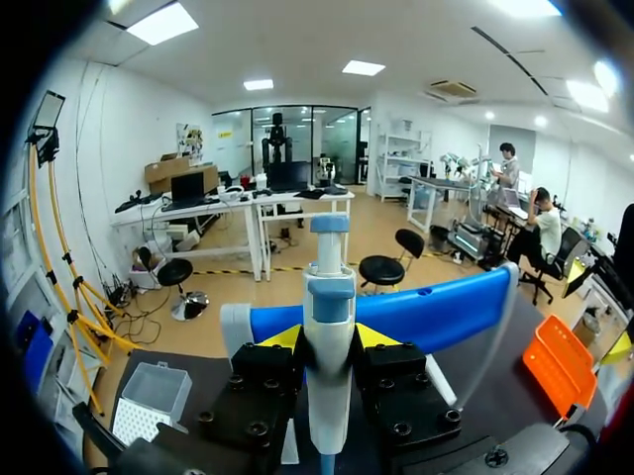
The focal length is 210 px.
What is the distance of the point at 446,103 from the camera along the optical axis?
134.40 inches

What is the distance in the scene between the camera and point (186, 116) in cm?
285.8

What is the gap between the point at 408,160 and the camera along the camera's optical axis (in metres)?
4.07

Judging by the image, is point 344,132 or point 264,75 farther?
point 344,132

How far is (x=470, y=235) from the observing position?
2132 mm

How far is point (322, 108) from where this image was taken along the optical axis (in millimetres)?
4731

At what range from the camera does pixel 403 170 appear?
416.8 cm

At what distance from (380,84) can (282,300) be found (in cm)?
437.2

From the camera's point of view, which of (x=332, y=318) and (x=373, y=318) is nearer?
(x=332, y=318)

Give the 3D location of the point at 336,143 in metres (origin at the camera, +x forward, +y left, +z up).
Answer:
(5.278, -0.260, 2.832)

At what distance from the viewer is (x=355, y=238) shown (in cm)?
267.9

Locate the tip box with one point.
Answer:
(150,397)

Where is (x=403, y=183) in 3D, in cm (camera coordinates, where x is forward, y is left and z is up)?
(414.1, -163.9, 135.8)

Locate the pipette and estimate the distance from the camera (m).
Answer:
[329,298], 0.085 m

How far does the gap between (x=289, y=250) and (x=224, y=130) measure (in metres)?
4.44

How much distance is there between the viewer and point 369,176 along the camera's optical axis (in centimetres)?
469.9

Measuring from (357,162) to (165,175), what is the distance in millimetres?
4773

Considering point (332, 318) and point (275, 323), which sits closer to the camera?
point (332, 318)

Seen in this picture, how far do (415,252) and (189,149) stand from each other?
4.38 metres
